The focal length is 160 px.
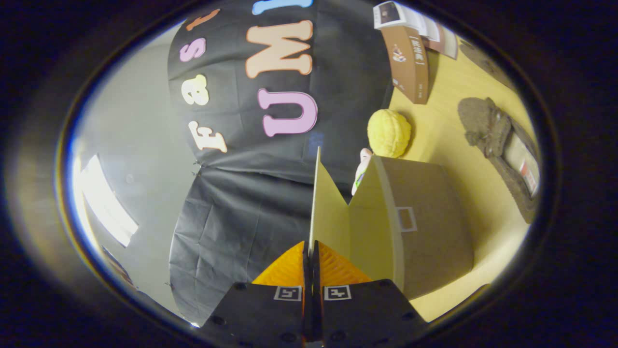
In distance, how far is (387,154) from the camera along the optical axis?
1.335 feet

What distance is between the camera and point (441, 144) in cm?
25.5

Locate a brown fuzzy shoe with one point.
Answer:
[502, 144]

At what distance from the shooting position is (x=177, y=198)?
108.9 centimetres

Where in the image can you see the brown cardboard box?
(425,227)

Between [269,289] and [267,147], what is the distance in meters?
0.987

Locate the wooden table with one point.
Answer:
[449,140]

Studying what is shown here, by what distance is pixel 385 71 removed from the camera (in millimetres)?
469

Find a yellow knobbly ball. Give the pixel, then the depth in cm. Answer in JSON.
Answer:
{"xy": [388, 133], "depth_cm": 36.8}

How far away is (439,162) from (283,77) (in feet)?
2.368

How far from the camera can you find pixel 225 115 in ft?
2.623

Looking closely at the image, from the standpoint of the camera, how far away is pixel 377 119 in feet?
1.330

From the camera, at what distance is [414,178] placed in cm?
20.6

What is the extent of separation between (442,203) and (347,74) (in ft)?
2.183

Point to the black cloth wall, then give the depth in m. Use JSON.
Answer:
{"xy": [241, 212], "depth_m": 0.963}

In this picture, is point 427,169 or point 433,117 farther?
point 433,117

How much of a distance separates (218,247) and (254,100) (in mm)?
1036

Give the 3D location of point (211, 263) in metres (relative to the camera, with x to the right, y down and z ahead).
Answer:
(-0.664, 0.624, 0.739)

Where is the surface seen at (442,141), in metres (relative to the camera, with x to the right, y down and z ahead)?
(0.282, -0.095, 0.247)

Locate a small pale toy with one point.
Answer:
(363,169)

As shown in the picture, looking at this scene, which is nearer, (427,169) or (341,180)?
(427,169)

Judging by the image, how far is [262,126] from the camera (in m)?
0.836

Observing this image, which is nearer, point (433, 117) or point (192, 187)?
point (433, 117)
